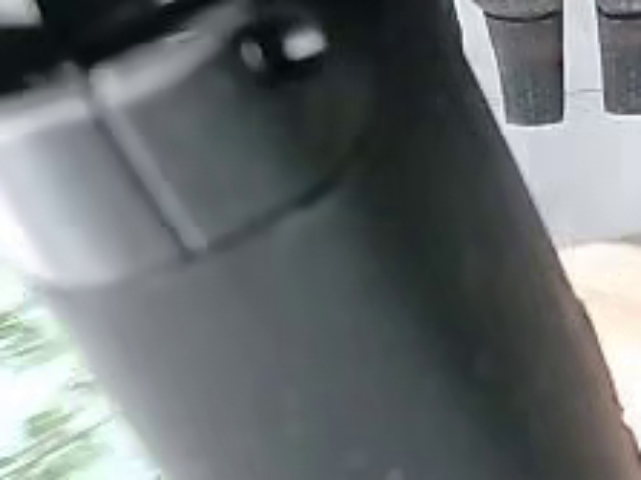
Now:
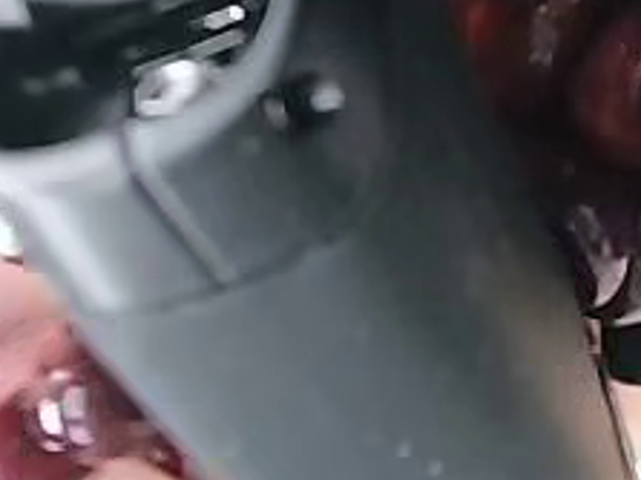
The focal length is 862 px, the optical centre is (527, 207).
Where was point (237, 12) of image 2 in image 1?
moved
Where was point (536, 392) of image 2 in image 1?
on the gripper
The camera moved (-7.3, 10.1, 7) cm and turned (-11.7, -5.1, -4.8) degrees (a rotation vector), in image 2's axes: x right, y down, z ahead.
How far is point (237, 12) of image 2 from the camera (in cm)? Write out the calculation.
Same point in image 1: it moved, so can't triangulate
Estimated depth ~ 5.5 cm
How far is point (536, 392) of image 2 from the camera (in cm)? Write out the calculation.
Same point in image 1: it moves with the camera, so can't triangulate
Estimated depth ~ 7.0 cm
